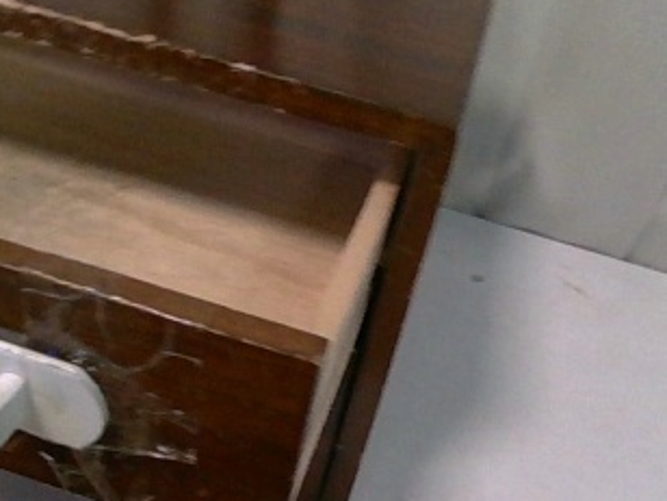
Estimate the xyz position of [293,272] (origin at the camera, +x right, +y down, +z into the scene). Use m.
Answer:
(-0.015, 0.009, 0.334)

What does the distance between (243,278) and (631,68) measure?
35.5 cm

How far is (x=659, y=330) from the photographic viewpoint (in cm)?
59.4

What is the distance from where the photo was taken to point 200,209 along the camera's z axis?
36.1 cm

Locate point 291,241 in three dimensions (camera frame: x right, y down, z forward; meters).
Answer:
(-0.017, -0.003, 0.351)

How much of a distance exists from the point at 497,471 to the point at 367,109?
0.243 m

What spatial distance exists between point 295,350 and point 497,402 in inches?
12.72

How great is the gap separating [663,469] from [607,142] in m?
0.235

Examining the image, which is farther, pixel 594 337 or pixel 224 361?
pixel 594 337

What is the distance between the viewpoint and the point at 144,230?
0.342 m

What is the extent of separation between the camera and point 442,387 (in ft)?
1.639

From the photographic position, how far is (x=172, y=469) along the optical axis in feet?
0.747

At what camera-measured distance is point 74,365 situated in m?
0.214

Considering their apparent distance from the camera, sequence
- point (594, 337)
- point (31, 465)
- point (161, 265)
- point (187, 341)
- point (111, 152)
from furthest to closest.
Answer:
1. point (594, 337)
2. point (111, 152)
3. point (161, 265)
4. point (31, 465)
5. point (187, 341)

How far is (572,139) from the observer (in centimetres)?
60.7

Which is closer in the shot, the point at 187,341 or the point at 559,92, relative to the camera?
the point at 187,341

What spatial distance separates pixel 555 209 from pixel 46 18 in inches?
17.24

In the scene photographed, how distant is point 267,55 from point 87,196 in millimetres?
104

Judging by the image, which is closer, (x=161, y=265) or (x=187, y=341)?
(x=187, y=341)

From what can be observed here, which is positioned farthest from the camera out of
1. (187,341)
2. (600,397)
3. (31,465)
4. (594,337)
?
(594,337)

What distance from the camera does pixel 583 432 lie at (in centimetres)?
49.0

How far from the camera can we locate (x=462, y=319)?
0.560m

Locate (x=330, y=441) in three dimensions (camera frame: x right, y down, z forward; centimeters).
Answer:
(-0.1, 8.0, 35.7)
